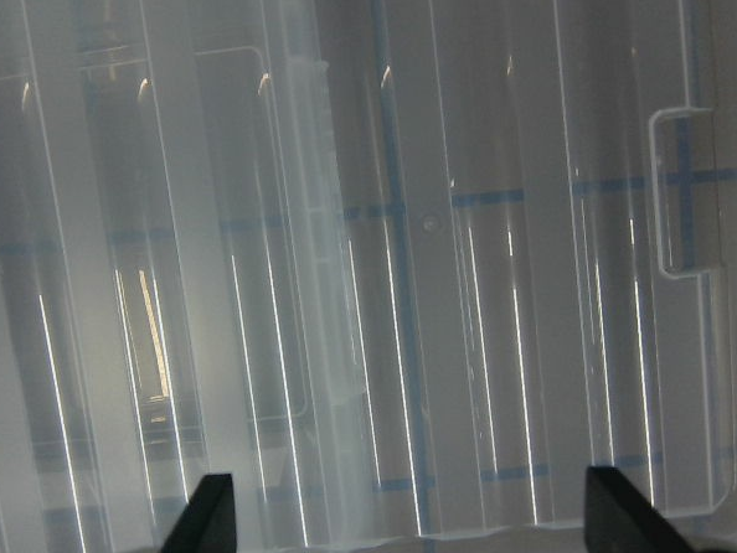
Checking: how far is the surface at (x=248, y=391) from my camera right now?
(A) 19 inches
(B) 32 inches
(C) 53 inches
A
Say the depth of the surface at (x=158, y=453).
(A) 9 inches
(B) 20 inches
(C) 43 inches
B
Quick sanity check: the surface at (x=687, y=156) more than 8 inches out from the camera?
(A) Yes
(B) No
A
